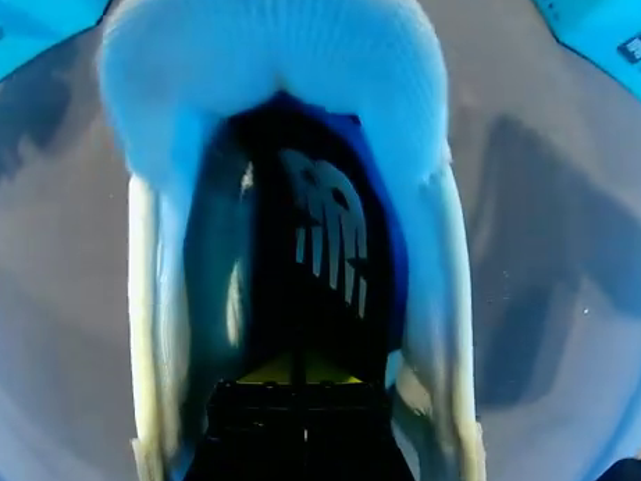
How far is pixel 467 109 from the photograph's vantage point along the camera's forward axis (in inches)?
5.79

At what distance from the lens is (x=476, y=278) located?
143 millimetres

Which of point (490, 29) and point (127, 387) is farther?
point (490, 29)

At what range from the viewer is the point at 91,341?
0.404ft

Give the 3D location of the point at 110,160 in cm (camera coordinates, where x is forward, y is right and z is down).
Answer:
(12.9, -11.7, -4.6)

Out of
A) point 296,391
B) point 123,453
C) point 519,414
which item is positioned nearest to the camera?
point 296,391

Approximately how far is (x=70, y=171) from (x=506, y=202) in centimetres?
26.3

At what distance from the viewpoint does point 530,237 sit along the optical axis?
147mm

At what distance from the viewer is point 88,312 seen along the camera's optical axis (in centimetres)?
12.4

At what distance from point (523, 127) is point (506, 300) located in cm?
11.4

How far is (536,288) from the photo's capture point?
0.481 feet

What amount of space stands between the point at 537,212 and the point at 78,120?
29.8 centimetres

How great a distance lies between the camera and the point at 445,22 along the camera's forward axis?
0.493 ft

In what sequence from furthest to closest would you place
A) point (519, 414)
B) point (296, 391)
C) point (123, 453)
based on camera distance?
point (519, 414), point (123, 453), point (296, 391)

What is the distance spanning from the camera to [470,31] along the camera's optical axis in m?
0.152

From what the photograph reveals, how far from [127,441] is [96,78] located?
0.238m

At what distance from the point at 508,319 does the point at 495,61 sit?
0.568 ft

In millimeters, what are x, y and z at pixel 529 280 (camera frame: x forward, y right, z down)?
(146, 129, 23)

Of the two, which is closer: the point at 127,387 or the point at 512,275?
the point at 127,387

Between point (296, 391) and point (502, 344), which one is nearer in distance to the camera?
point (296, 391)

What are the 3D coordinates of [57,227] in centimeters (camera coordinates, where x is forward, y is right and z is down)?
(12.4, -15.8, -0.9)

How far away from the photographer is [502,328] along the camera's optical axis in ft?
0.471

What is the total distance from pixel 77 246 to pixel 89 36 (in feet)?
0.547
